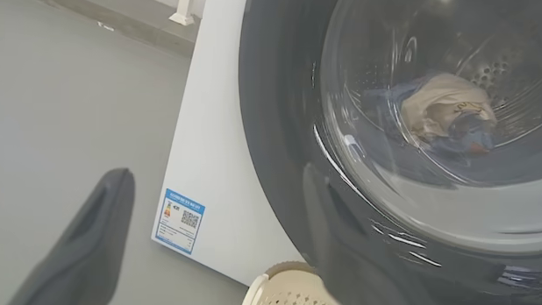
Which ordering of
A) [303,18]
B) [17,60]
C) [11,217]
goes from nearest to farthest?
[303,18]
[11,217]
[17,60]

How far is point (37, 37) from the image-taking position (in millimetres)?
1229

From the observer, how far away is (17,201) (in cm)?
70.6

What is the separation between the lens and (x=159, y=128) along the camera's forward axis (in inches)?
40.62

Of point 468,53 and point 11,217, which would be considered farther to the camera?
point 11,217

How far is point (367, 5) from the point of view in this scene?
19.43 inches

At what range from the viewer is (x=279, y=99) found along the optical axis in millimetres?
502

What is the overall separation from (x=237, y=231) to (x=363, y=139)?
235mm

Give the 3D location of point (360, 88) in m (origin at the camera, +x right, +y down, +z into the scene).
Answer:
(0.115, -0.083, 0.560)

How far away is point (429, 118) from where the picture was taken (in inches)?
22.84

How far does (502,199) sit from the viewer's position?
54.2cm

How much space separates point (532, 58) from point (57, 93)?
3.224 feet

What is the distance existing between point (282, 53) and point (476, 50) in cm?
23.1

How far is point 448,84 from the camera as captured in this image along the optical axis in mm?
566

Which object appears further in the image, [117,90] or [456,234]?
[117,90]

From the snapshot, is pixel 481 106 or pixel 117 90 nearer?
pixel 481 106

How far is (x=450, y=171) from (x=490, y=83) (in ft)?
0.38

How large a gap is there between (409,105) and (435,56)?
0.237 ft

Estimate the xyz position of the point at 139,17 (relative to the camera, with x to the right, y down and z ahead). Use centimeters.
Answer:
(-45.1, -46.6, 142.3)

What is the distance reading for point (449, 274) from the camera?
0.56 meters

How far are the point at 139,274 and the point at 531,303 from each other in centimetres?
53.4

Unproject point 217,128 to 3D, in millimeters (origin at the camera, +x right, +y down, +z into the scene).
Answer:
(-72, -33, 579)

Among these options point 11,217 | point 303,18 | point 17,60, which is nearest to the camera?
point 303,18
